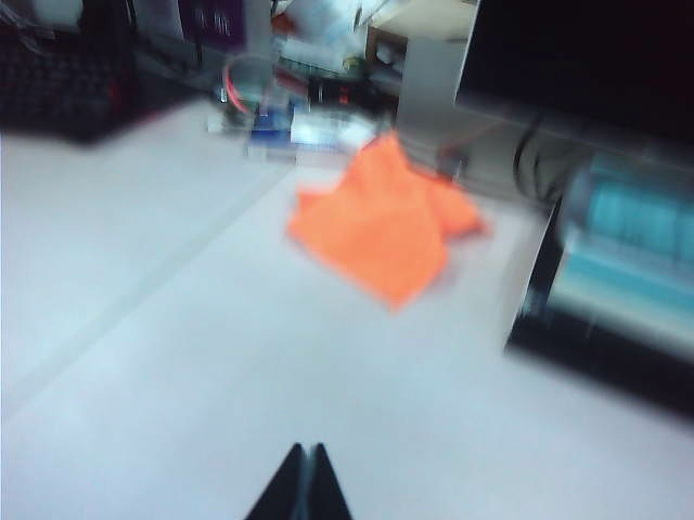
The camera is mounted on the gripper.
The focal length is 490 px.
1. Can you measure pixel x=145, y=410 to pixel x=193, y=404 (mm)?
35 mm
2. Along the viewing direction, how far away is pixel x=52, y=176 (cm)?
58.4 cm
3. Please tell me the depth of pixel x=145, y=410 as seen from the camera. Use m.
0.377 m
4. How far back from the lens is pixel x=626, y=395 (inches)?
16.5 in
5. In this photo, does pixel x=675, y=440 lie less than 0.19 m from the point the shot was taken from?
no
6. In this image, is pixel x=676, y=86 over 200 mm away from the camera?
yes
